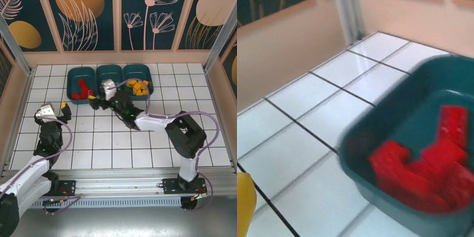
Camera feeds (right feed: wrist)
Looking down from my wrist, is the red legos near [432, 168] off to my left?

no

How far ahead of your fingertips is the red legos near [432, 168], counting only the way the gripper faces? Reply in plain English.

Moving straight along its axis, the tool tip reaches the level of the red legos near [432, 168] after 6.5 in.

